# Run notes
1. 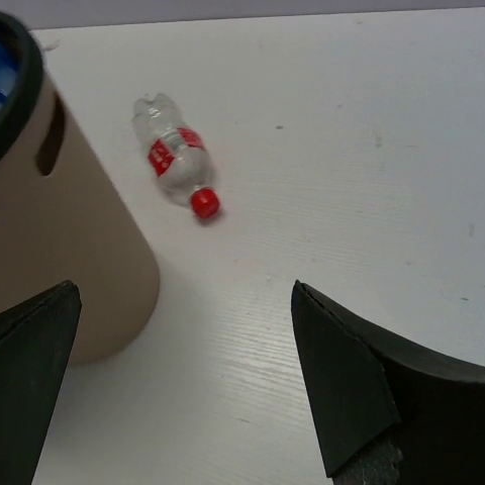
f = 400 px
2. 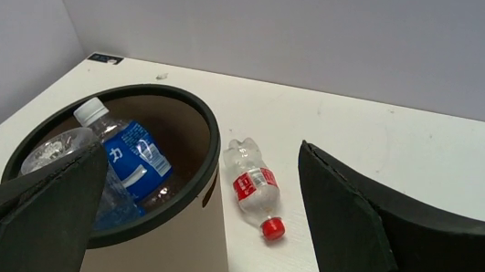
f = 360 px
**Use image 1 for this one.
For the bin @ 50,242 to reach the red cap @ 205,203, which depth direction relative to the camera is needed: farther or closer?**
farther

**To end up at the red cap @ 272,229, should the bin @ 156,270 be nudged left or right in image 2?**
right

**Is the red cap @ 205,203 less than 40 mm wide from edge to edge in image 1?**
yes

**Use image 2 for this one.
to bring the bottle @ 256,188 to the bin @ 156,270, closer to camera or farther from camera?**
closer

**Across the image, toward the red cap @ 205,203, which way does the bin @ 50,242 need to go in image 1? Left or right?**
right

